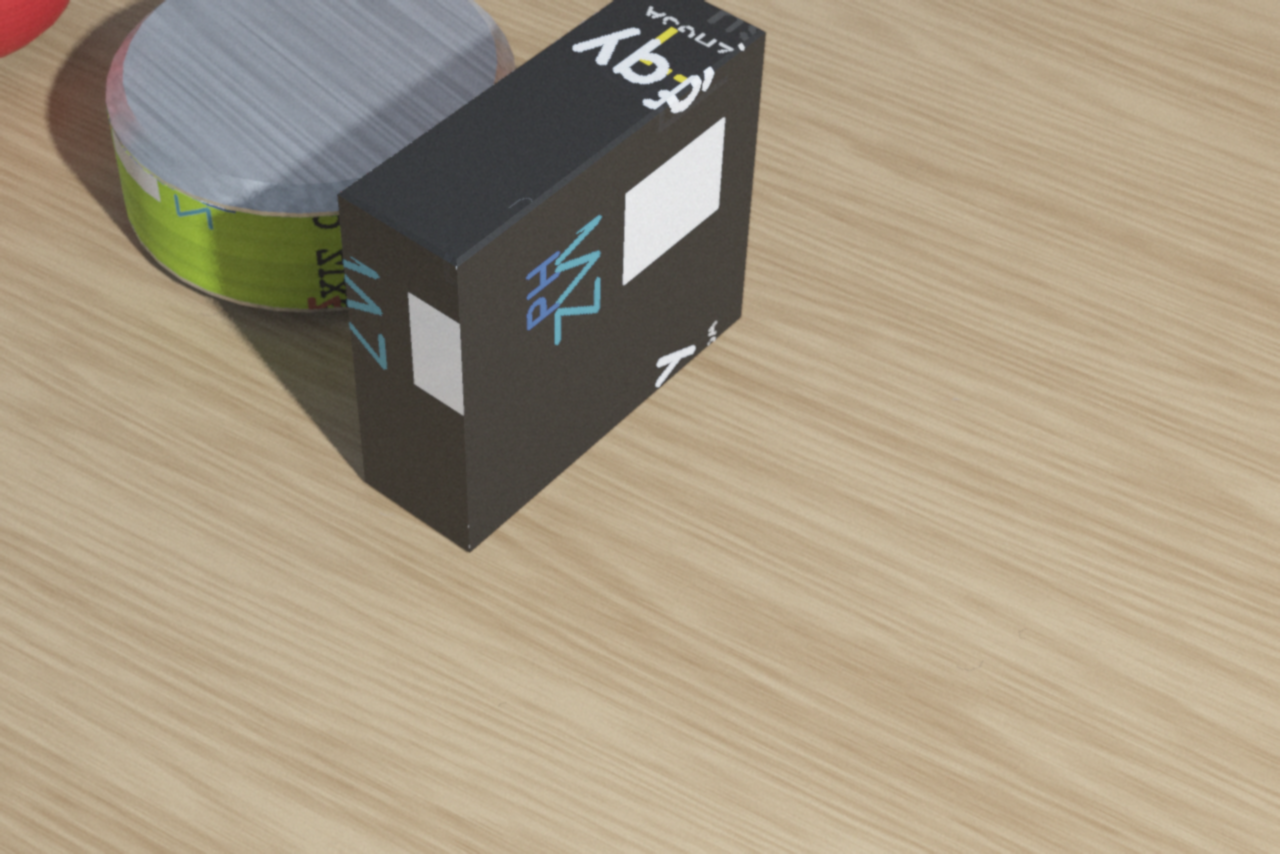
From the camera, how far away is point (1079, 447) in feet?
1.416

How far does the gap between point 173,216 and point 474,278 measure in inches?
4.06

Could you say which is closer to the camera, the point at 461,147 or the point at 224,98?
the point at 461,147

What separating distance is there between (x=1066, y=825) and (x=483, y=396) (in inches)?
4.91

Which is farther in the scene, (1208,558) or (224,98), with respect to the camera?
(224,98)

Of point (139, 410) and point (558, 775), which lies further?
point (139, 410)

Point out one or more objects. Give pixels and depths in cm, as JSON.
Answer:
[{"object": "box", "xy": [550, 257], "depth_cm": 37.7}]

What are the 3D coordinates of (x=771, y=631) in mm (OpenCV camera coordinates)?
(24, 37, 398)

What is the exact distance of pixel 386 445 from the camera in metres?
0.405

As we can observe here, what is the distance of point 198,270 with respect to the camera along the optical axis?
445mm

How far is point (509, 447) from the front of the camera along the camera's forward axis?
1.310ft

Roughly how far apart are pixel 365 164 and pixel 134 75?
5.6cm

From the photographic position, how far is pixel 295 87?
446 mm

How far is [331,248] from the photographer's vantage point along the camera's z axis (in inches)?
17.06

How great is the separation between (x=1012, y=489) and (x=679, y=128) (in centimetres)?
9.8

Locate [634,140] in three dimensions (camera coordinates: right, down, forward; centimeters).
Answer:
(-0.1, -5.0, 38.0)

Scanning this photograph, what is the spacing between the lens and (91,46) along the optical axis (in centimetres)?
50.9

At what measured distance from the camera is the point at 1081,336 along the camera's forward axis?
453 mm
